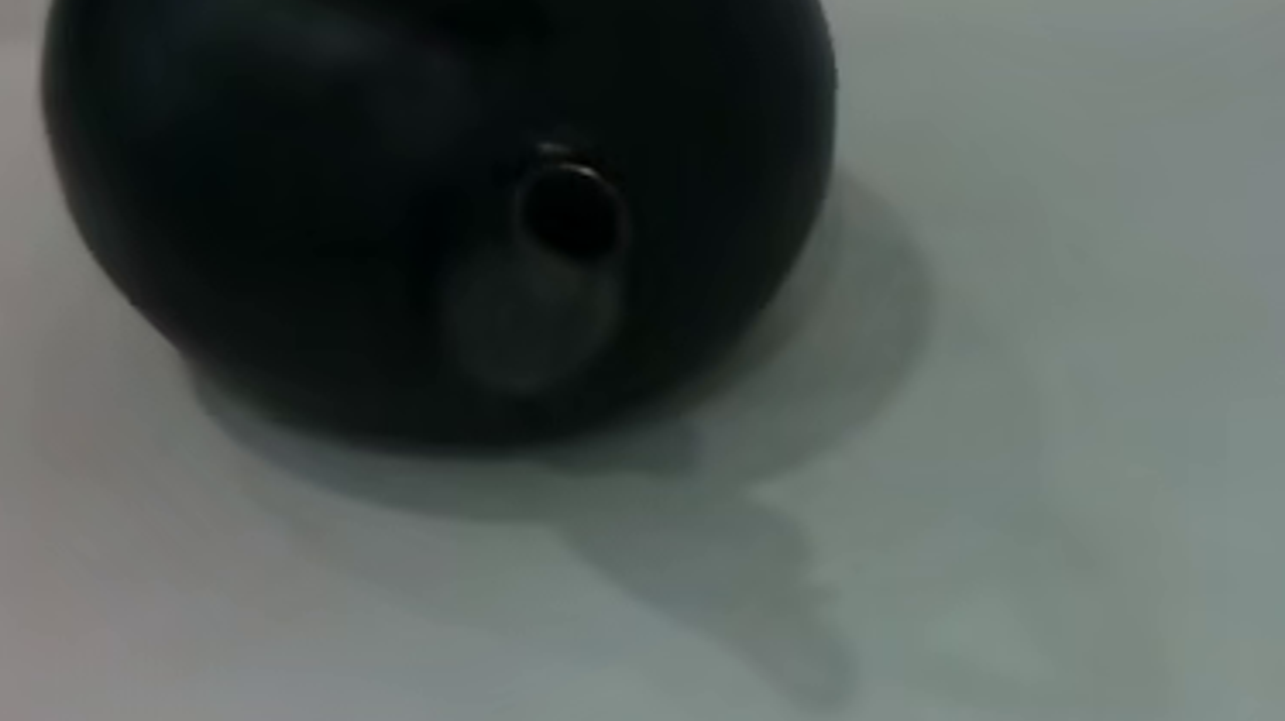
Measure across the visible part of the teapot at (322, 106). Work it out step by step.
Actual span ≈ 12.4 cm
Opposite edges: (42, 106), (833, 106)
Span in pixels = 833 - 42 = 791 px
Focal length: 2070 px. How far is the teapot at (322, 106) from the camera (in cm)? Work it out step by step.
Distance from the camera = focal length × actual span / span in pixels = 2070 × 12.4 / 791 = 32.5 cm
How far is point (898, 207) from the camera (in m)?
0.418
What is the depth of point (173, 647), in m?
0.326
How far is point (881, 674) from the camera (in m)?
0.328
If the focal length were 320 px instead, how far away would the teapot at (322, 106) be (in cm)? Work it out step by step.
Distance from the camera = focal length × actual span / span in pixels = 320 × 12.4 / 791 = 5.0 cm
